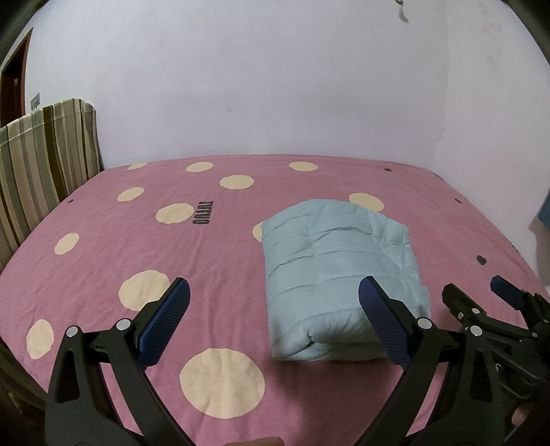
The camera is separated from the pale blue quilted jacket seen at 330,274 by 24.7 cm.
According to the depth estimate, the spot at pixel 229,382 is 19.2 cm from the camera.
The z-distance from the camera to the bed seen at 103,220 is 46.2 cm.
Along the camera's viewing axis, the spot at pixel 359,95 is 74.1 cm out.
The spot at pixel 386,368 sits 19.6 cm from the camera.
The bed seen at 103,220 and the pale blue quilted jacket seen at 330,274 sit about 60.6 cm from each other.
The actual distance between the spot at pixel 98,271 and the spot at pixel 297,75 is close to 91.6 cm.
